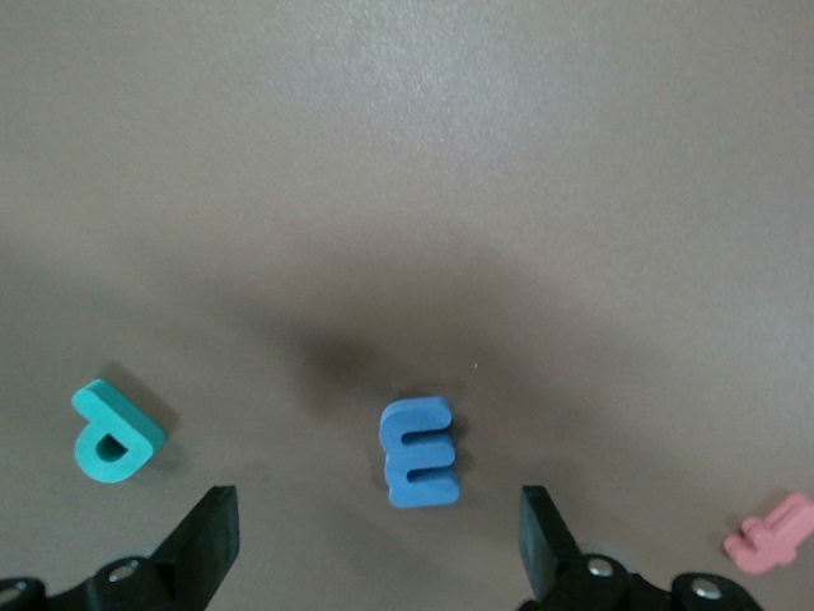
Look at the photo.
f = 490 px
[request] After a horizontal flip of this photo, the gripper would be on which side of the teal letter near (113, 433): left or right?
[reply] Left.
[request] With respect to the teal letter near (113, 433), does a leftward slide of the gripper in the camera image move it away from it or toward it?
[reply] Toward it.
